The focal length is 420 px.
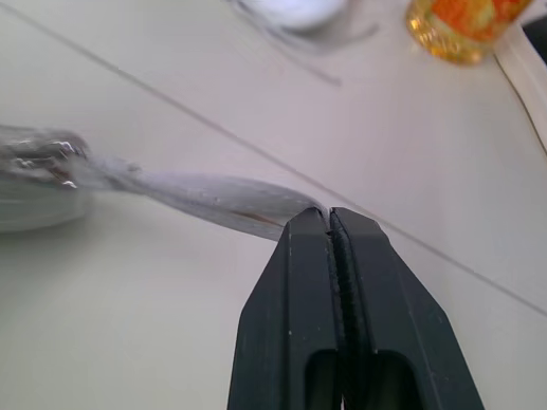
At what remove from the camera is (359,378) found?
6.2 centimetres

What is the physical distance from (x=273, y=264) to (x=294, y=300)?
0.01m

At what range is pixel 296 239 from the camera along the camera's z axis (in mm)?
77

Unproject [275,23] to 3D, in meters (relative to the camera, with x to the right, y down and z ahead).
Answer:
(0.002, -0.148, 0.334)

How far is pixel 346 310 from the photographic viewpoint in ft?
0.22

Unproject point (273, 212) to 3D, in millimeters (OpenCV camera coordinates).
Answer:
(0, 2, 101)

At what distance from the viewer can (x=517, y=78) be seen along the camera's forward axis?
1.342 ft

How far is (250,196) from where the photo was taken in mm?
103

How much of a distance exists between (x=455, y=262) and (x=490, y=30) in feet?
0.87

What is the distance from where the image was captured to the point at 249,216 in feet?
0.34

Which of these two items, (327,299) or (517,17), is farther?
(517,17)

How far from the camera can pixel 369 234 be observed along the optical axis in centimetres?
7.9

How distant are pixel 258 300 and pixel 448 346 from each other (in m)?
0.03

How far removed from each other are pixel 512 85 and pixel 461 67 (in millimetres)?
54

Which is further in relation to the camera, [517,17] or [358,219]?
[517,17]

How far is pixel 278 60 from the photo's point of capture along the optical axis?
1.097 feet

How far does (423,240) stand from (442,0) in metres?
0.26

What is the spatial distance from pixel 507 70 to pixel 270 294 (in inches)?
18.01

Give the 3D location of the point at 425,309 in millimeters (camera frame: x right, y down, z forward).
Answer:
(24, 16, 65)

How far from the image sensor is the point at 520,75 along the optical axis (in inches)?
16.00
